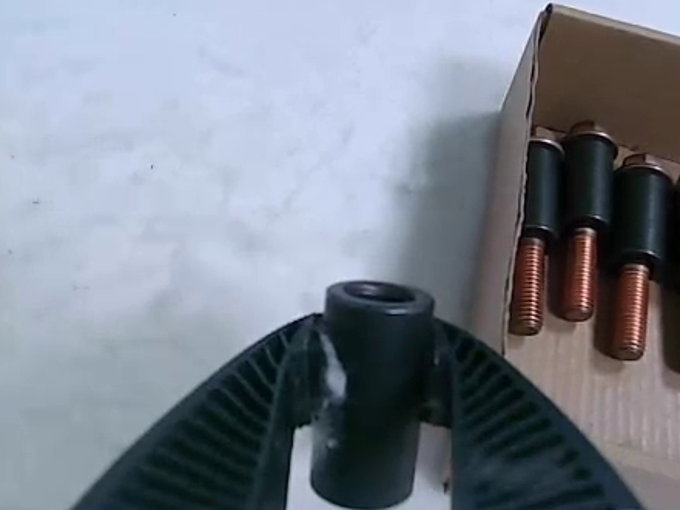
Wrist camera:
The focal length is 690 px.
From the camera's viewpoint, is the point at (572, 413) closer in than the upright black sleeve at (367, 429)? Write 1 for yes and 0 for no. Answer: 0
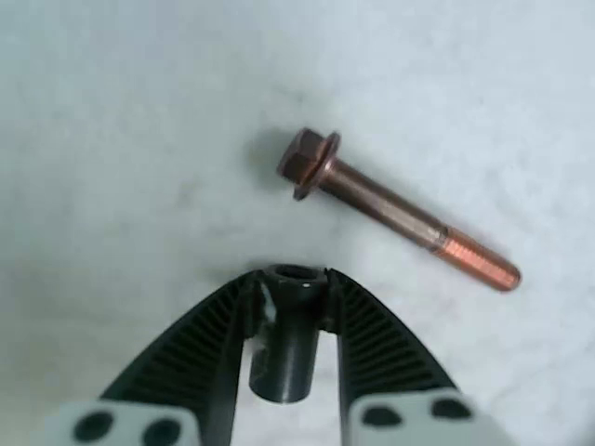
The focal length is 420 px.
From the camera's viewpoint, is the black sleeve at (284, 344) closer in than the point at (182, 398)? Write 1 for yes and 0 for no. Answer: 0
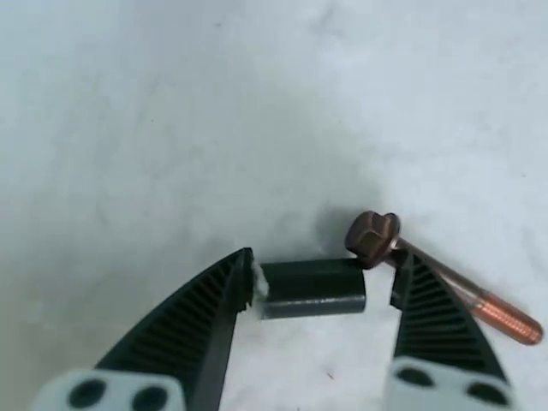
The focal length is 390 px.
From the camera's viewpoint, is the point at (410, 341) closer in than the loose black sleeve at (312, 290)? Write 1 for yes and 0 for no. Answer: 1
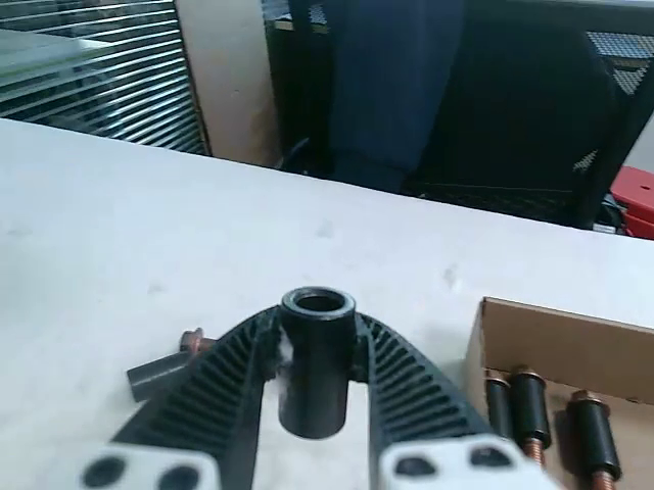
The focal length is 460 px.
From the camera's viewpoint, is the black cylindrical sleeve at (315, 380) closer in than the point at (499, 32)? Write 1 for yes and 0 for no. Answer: 1
